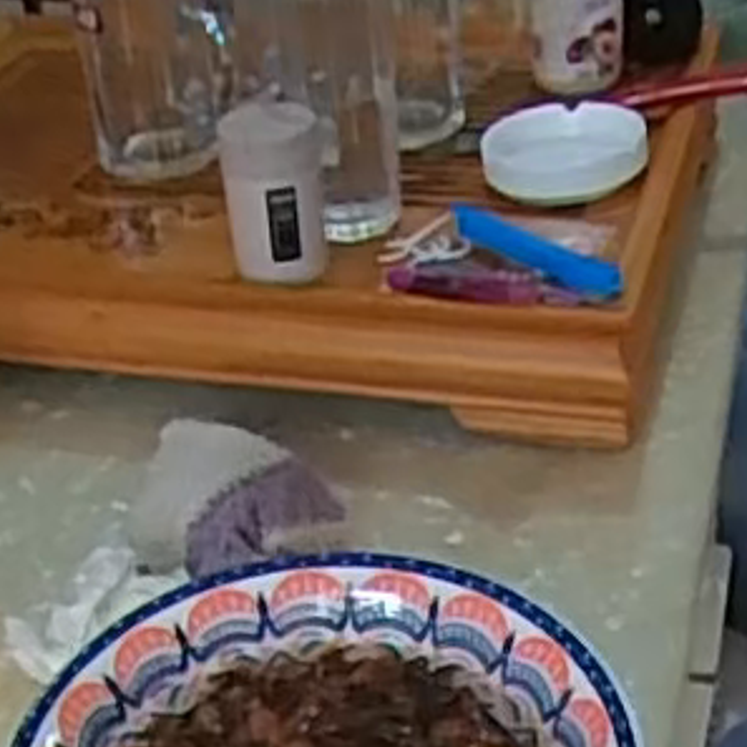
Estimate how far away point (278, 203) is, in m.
0.706
